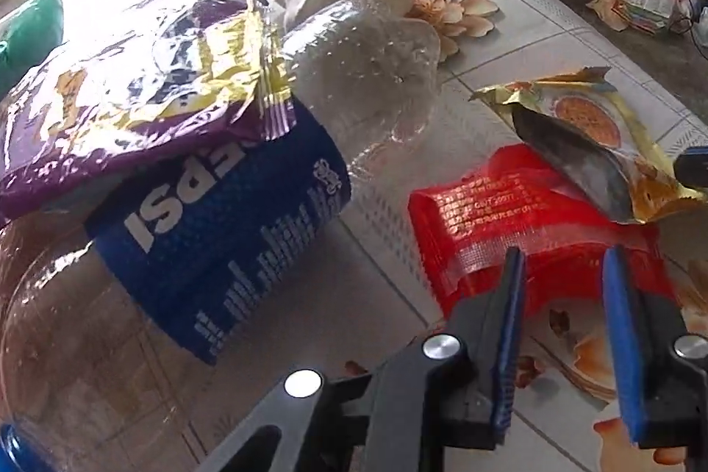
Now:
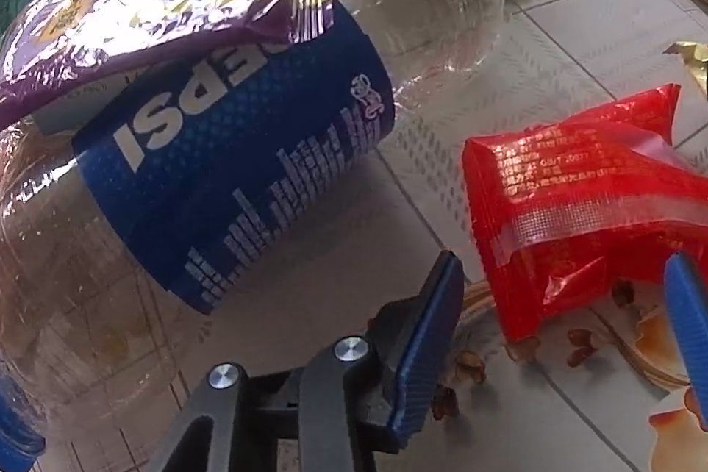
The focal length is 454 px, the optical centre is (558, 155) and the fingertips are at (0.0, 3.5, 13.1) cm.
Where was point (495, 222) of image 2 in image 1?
[441, 258]
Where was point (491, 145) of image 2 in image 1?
[432, 194]
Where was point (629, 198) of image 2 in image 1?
[551, 227]
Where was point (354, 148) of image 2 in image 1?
[320, 219]
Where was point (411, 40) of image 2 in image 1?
[358, 114]
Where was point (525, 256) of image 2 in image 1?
[469, 283]
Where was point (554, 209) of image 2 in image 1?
[489, 242]
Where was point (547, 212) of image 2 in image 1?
[483, 245]
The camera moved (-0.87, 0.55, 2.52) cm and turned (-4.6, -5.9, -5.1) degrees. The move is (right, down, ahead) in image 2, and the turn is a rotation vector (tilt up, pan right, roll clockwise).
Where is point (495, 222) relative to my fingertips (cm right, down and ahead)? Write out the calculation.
In image 1: (441, 258)
Lens distortion: too large to triangulate
Estimated depth ≈ 12.8 cm
Right of the camera = (x - centre x) × depth / focal length = (495 - 558) × 12.8 / 454 = -1.8 cm
Down from the camera = (y - centre y) × depth / focal length = (222 - 155) × 12.8 / 454 = 1.9 cm
From the fingertips = (right, down, depth) - fingertips = (-1.8, 1.9, 12.8) - (0.0, 3.5, 13.1) = (-1.8, -1.6, -0.3) cm
Between the fingers? maybe
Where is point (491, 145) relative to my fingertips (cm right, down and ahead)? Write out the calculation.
In image 1: (432, 194)
Lens distortion: too large to triangulate
Estimated depth ≈ 14.1 cm
Right of the camera = (x - centre x) × depth / focal length = (491 - 558) × 14.1 / 454 = -2.1 cm
Down from the camera = (y - centre y) × depth / focal length = (145 - 155) × 14.1 / 454 = -0.3 cm
From the fingertips = (right, down, depth) - fingertips = (-2.1, -0.3, 14.1) - (0.0, 3.5, 13.1) = (-2.1, -3.8, 1.0) cm
Between the fingers? no
